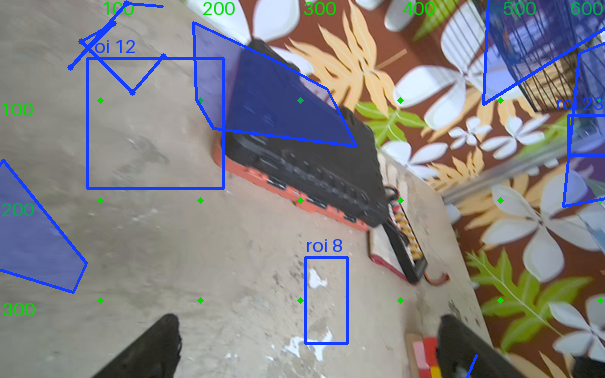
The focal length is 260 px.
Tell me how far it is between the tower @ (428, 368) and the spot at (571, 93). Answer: 0.585m
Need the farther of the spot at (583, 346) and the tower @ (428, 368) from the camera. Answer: the spot at (583, 346)
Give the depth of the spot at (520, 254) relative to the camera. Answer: 0.664m
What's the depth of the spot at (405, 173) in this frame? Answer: 0.679m
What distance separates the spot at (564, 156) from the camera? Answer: 0.657m
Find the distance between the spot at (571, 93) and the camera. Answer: 0.518m
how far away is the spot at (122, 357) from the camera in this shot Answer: 0.074m
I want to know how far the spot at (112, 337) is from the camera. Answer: 0.184m
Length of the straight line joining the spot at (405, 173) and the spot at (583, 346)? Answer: 0.483m
